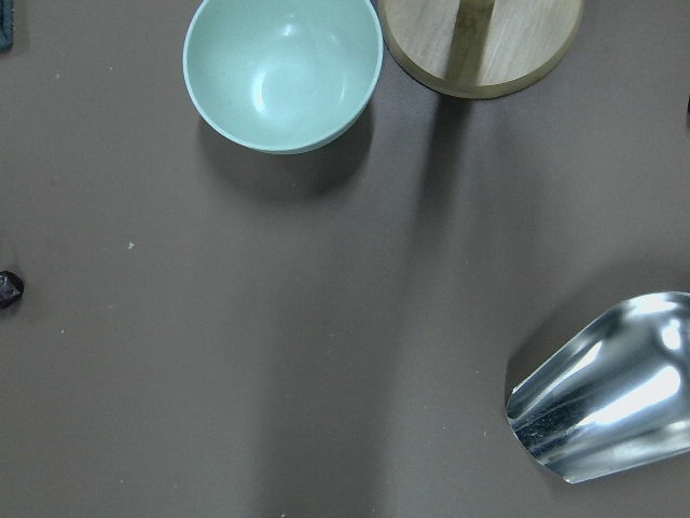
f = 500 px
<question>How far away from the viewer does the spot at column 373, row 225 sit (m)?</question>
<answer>0.366 meters</answer>
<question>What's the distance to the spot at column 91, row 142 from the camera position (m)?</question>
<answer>0.397 meters</answer>
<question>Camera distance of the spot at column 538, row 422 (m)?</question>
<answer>0.329 meters</answer>
